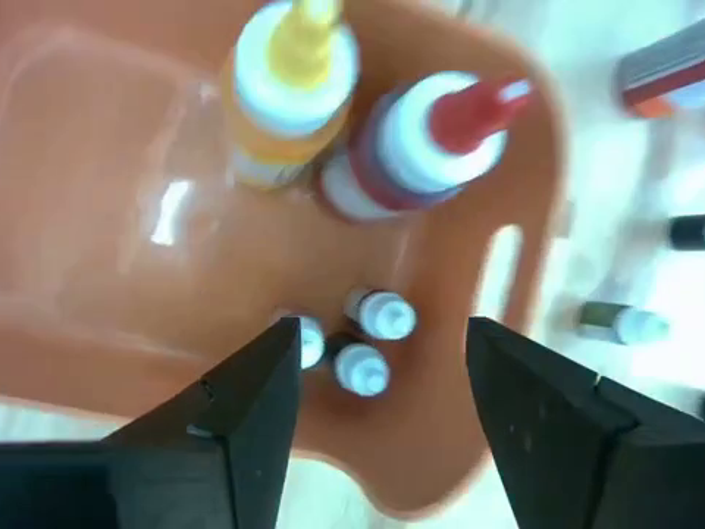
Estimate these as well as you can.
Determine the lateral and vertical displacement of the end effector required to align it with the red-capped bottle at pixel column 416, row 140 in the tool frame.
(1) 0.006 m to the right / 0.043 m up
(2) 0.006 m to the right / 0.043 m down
(1) 0.006 m to the right / 0.043 m up
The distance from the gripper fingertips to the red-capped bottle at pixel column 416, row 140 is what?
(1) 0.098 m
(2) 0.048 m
(2) 0.048 m
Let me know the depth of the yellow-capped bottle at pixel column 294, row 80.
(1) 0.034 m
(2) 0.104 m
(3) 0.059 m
(2) 0.104 m
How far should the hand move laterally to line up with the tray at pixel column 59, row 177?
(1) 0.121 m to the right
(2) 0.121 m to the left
(2) 0.121 m to the left
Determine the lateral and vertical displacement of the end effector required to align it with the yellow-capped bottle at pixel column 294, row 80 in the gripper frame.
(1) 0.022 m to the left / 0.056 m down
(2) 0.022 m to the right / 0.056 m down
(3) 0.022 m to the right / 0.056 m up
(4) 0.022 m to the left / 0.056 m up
(4) 0.022 m to the left / 0.056 m up
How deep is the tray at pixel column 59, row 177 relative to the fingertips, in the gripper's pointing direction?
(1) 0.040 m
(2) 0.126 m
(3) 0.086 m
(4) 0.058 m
(3) 0.086 m
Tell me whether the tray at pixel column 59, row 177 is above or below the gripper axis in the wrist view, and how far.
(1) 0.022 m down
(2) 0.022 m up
(2) 0.022 m up
